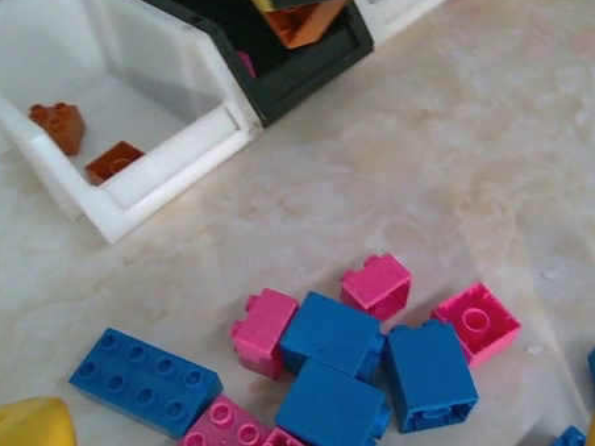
Operator: The long blue brick at column 153, row 386 is the target. Which way does the pink brick at column 375, row 288 have to move in the image to reach it, right or left?
Robot: left
Operator: Hey, quick question: would the long blue brick at column 153, row 386 be too wide for the gripper if the fingers open to 0.02 m?
Robot: yes
Operator: Toward the pink brick at column 375, row 288, does the long blue brick at column 153, row 386 need to move up or down in the image?
Robot: up
